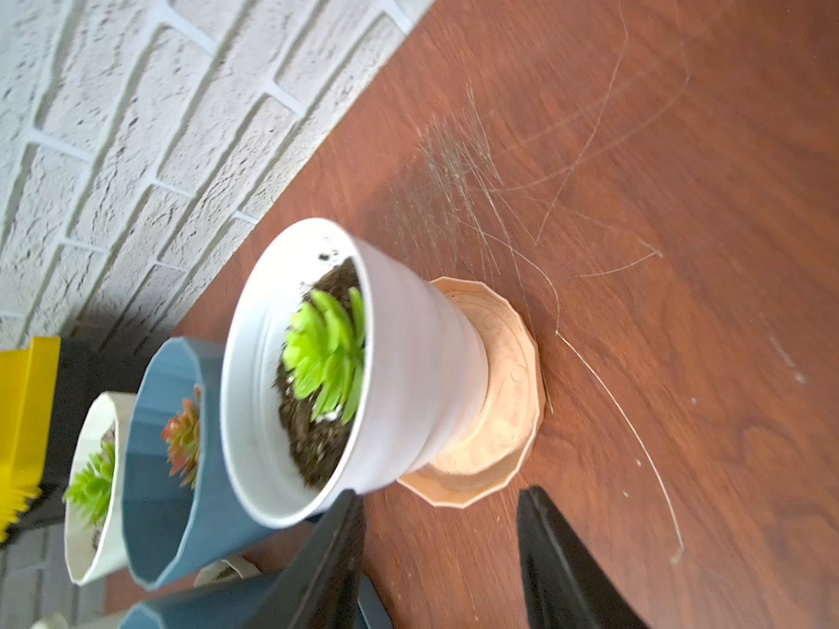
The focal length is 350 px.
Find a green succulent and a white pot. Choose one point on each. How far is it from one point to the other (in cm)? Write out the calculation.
Green succulent: pixel (88, 492), depth ≈ 30.4 cm
White pot: pixel (88, 564), depth ≈ 31.6 cm
Offset across the image ≈ 6.8 cm
Depth offset = 31.6 − 30.4 = 1.2 cm
Distance = √(offset across the image² + depth offset²) = √(6.8² + 1.2²) = 6.9 cm
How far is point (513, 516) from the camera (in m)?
0.211
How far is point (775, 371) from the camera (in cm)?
15.2
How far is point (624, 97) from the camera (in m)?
0.206
